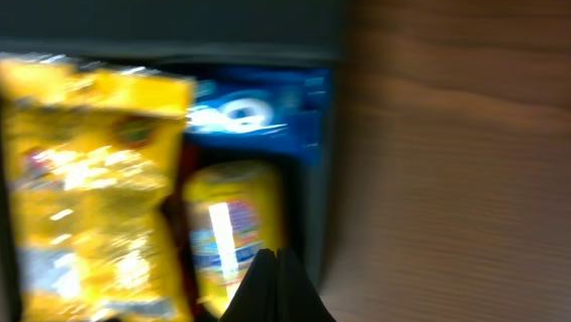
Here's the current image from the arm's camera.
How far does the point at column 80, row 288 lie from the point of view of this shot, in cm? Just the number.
19.4
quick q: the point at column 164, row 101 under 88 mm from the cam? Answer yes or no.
no
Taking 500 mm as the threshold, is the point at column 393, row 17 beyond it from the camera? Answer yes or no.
no
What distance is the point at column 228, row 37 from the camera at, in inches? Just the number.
5.5
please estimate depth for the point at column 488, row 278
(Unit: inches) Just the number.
9.1
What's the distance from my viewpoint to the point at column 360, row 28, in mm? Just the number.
200
